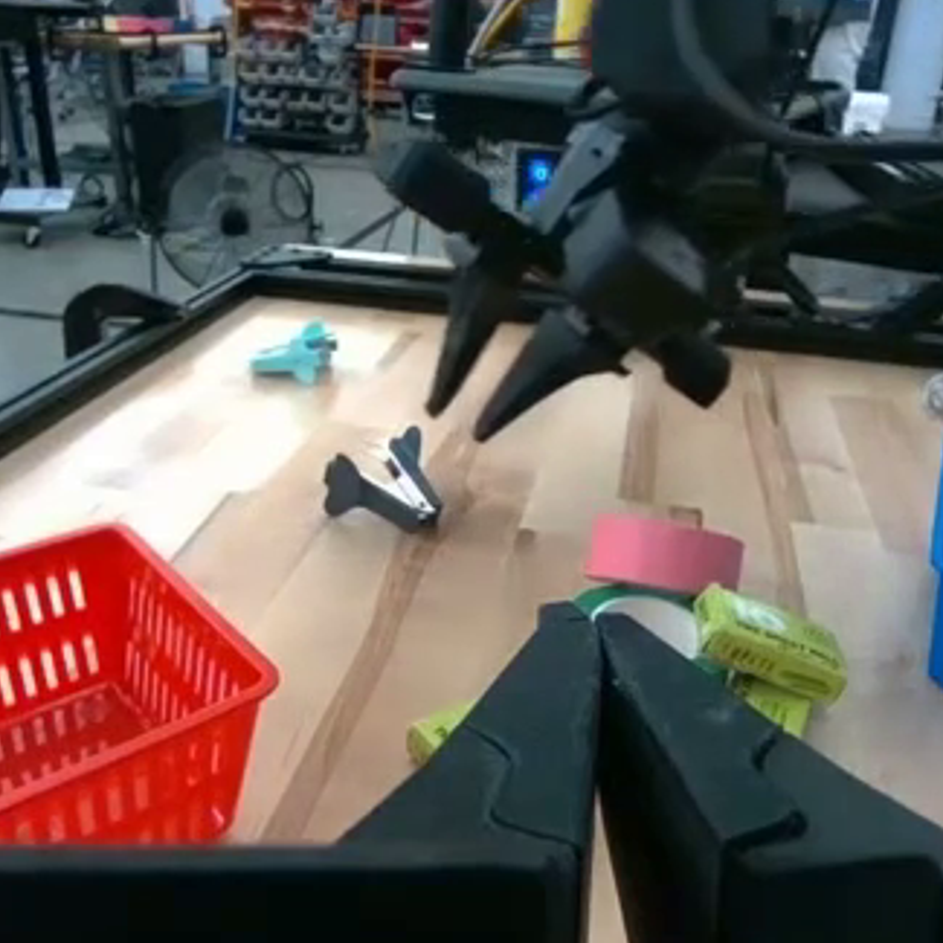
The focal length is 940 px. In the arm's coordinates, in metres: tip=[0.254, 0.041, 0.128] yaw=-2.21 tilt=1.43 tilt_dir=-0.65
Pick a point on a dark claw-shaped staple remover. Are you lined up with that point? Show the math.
Dark claw-shaped staple remover: at (384, 491)
Spot straight below the gripper: below the picture
Offset right in the picture ~ -0.061 m
Offset up in the picture ~ 0.307 m
Picture right, in the arm's axes = (cos(yaw), sin(yaw)) = (cos(-2.21), sin(-2.21)) = (-0.597, -0.803)
Picture up, in the arm's axes = (-sin(yaw), cos(yaw)) = (0.803, -0.597)
Move = offset right * picture right + offset up * picture up = -0.061 * (-0.597, -0.803) + 0.307 * (0.803, -0.597) = (0.283, -0.134) m
New position = tip + move = (0.254, 0.041) + (0.283, -0.134) = (0.537, -0.093) m
Distance to move = sqrt(0.283**2 + (-0.134)**2) = 0.313 m
Lined up (within 0.02 m)? 0.313 >= 0.02, so no
